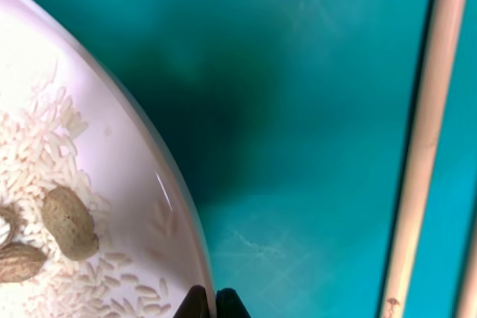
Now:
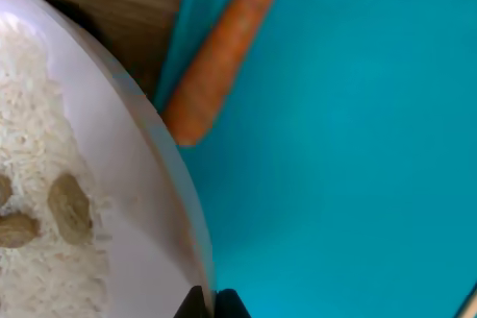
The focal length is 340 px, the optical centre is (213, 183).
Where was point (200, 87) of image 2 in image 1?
out of view
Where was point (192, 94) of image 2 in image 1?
out of view
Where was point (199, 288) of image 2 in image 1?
on the gripper
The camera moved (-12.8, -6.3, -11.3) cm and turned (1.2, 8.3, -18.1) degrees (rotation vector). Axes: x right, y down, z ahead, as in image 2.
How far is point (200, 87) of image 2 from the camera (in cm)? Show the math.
Same point in image 1: out of view, so can't triangulate
Depth by eye ≈ 18.2 cm
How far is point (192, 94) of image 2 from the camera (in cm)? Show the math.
Same point in image 1: out of view, so can't triangulate
Depth by eye ≈ 18.2 cm
